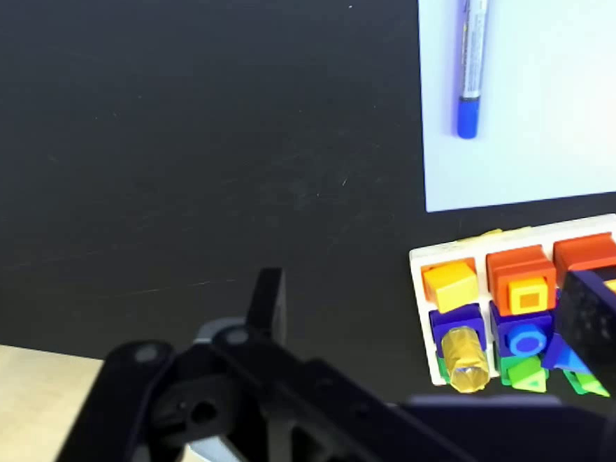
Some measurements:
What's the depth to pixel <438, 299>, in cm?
51.9 centimetres
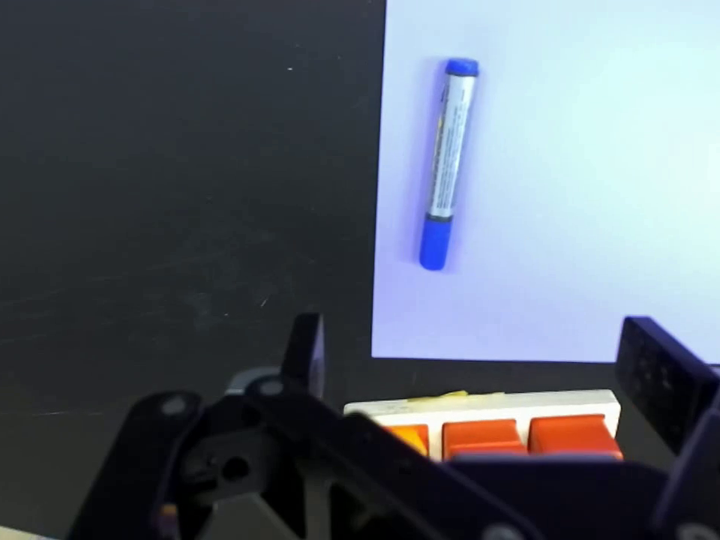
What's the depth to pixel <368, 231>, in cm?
36.1 centimetres
